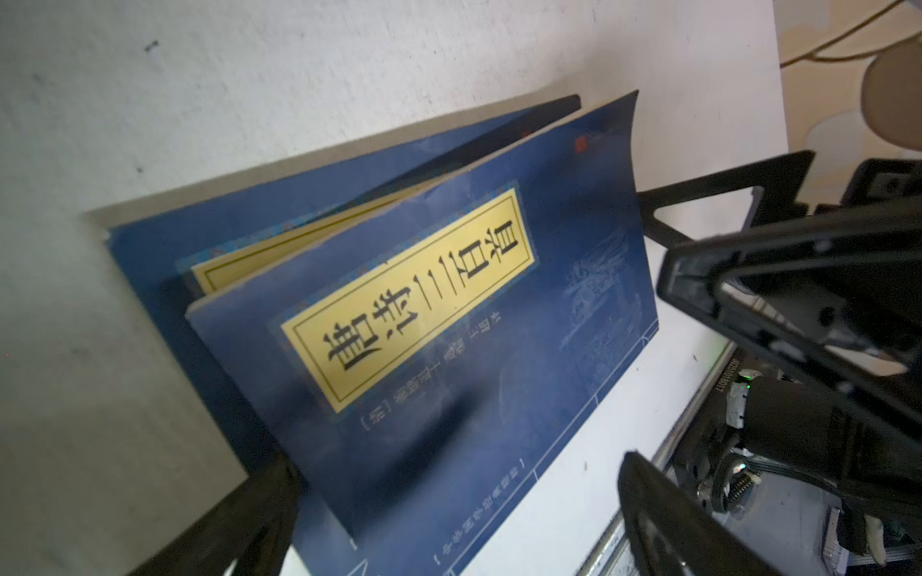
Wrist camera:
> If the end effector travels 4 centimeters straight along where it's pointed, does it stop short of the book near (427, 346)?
no
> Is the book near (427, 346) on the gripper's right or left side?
left
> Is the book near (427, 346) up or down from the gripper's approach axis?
up
